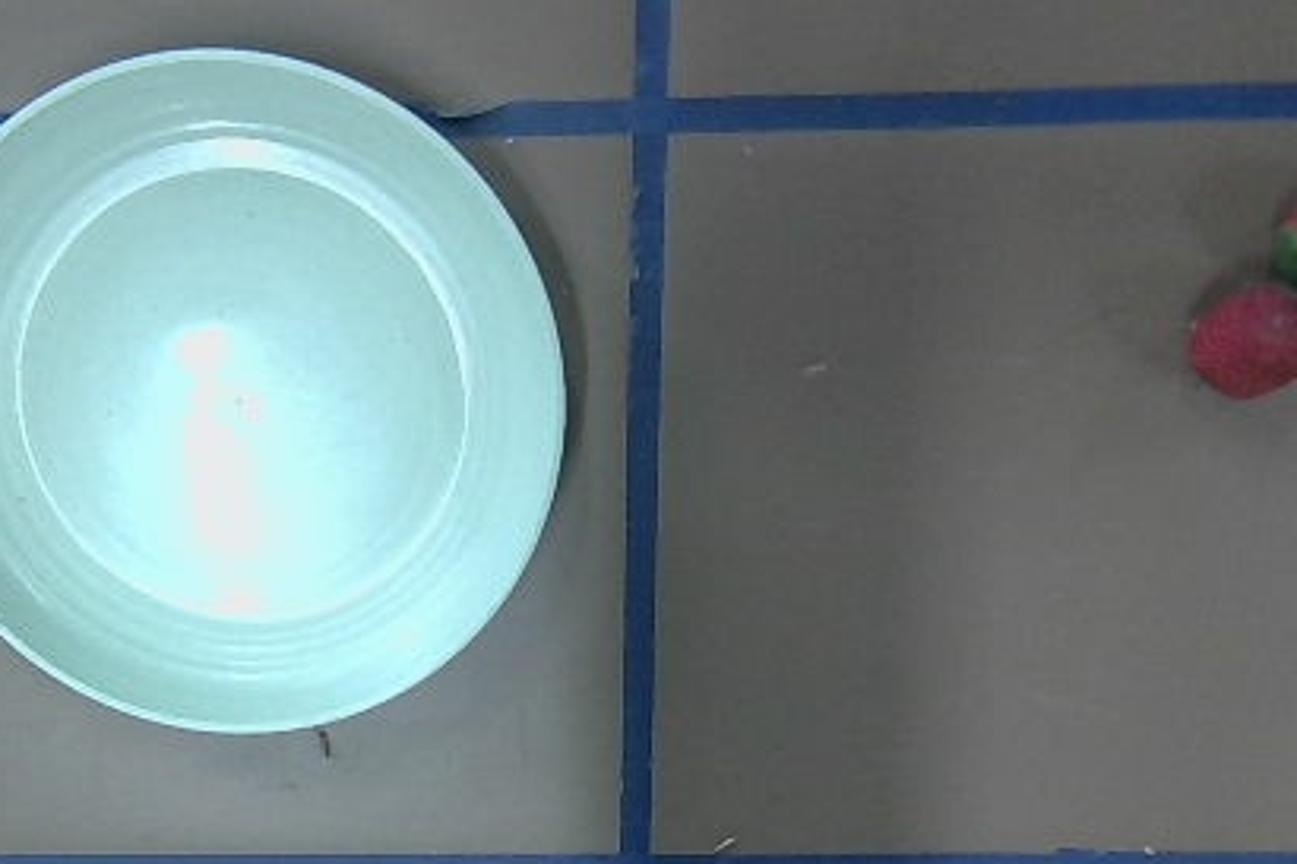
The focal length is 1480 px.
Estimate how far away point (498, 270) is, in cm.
42.2
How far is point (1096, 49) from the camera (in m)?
0.417
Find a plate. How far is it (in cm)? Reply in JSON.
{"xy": [229, 368], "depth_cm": 44.3}
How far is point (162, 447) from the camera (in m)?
0.450
